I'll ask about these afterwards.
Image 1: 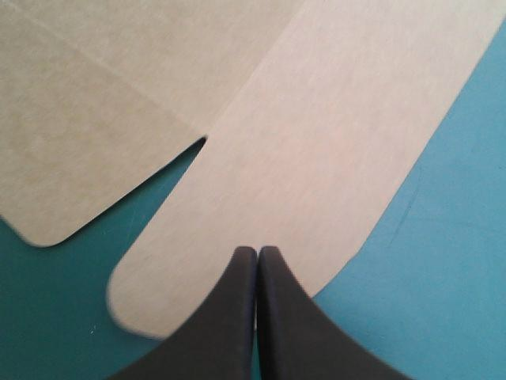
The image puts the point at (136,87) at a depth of 22.3 centimeters.
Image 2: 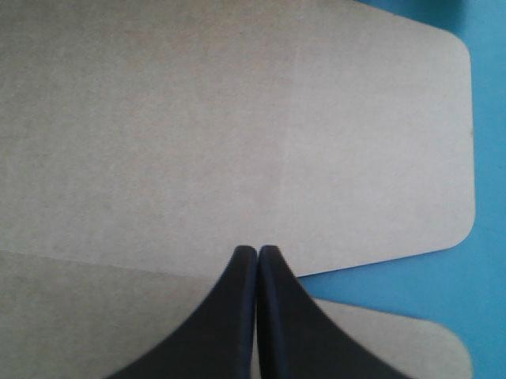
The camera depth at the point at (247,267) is 10.1 centimeters.
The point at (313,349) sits 6.8 centimeters from the camera.
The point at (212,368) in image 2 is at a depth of 6.1 centimeters.
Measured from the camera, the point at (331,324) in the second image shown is 7.8 centimeters away.
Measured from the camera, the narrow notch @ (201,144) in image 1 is 21.3 centimeters away.
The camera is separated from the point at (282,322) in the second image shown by 7.8 centimeters.
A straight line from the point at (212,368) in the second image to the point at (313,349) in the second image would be 1.8 centimeters long.
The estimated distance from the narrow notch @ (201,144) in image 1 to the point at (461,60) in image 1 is 14.5 centimeters.
